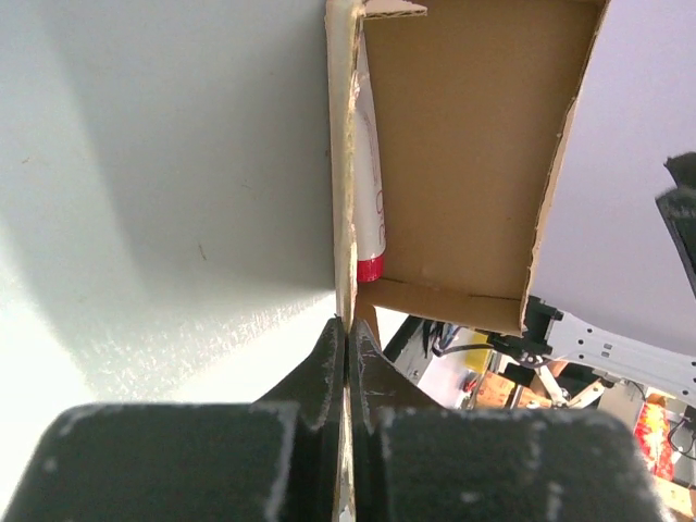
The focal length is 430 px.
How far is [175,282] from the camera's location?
0.186 meters

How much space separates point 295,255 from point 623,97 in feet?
2.075

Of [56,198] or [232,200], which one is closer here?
[56,198]

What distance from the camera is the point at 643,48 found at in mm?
597

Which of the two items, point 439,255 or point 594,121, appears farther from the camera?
point 594,121

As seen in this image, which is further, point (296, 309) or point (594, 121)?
point (594, 121)

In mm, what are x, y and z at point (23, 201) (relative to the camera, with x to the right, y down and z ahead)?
(-96, -20, 125)

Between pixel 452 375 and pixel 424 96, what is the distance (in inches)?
26.63

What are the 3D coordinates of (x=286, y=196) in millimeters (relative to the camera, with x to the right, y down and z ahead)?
(-34, -40, 236)

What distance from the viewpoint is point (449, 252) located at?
0.293 m

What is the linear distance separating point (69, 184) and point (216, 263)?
0.079 metres

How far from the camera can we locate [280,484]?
3.3 centimetres

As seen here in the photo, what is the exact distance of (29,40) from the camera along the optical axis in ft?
0.377

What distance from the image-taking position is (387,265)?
322 millimetres

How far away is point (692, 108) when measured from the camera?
0.596m

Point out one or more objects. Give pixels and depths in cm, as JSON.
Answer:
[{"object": "tube", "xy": [370, 200], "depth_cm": 26.9}]

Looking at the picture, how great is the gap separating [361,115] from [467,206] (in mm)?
87

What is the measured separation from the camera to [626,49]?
605mm
